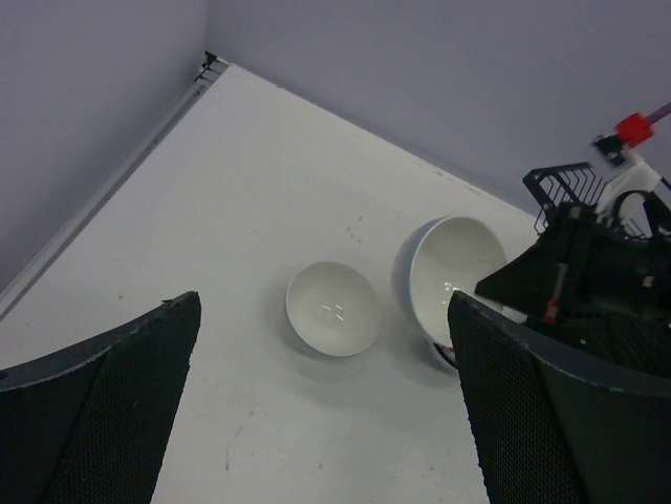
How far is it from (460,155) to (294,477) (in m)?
0.596

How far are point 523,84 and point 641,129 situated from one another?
379 mm

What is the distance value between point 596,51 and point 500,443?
0.661 m

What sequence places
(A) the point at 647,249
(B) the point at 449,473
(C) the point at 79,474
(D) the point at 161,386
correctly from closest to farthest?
1. (C) the point at 79,474
2. (D) the point at 161,386
3. (A) the point at 647,249
4. (B) the point at 449,473

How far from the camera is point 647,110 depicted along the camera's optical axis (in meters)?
0.614

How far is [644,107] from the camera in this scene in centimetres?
61.2

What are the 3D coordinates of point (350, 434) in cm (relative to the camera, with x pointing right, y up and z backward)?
(1.0, -20.2, -46.0)

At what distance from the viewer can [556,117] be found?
65.6cm

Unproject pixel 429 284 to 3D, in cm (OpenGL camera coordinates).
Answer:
(9.0, -3.0, -42.1)

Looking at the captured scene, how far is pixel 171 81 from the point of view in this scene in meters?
0.642

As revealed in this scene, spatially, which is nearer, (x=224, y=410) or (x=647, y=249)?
(x=647, y=249)

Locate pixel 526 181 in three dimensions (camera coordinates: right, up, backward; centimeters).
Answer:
(25.8, 10.4, -56.8)

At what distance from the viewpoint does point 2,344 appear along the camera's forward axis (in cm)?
39.0

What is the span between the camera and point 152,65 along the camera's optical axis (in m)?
0.567

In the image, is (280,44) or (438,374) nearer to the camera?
(438,374)

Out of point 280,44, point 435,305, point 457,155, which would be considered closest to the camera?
point 435,305

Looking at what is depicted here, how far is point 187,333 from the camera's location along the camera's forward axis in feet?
0.431

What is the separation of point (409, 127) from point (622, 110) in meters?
0.330

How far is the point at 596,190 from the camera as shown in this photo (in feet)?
2.376

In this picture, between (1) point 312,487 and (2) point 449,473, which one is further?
(2) point 449,473

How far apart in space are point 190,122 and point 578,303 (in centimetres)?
56.3

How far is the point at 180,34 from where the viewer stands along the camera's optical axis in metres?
0.607

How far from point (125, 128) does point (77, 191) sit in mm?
115
